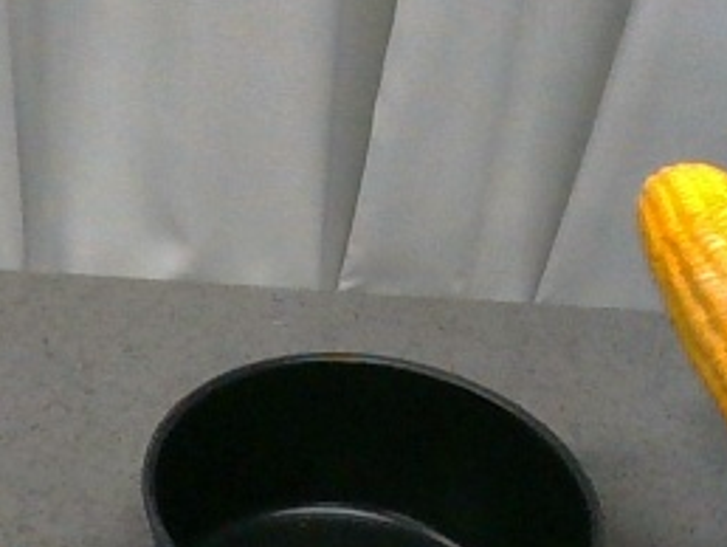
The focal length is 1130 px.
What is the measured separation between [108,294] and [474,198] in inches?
9.04

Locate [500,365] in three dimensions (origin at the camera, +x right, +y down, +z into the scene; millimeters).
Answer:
(78, 54, 668)

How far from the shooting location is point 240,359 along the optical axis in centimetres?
63.7

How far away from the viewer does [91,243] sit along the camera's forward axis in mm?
697

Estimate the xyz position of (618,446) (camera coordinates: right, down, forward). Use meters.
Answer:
(0.134, 0.093, 0.613)

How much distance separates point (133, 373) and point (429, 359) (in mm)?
173

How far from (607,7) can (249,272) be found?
25.5 cm

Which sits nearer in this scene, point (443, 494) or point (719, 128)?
point (443, 494)

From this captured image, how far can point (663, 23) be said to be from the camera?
63.7 centimetres

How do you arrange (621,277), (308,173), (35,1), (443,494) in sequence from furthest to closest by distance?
(621,277) > (308,173) > (35,1) > (443,494)

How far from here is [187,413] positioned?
44.4 cm

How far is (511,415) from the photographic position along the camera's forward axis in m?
0.467

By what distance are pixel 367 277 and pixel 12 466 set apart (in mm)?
270

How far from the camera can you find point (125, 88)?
25.51 inches

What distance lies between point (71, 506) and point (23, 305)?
183 millimetres

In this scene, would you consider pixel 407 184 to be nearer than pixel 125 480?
No

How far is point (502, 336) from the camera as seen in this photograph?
69.7 centimetres

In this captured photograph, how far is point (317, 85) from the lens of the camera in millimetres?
643

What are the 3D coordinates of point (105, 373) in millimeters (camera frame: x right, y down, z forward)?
(-142, 55, 608)

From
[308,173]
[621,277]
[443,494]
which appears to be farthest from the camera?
[621,277]

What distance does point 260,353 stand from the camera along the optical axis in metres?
0.646

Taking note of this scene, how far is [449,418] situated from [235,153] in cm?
24.5

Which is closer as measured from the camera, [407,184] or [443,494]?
[443,494]
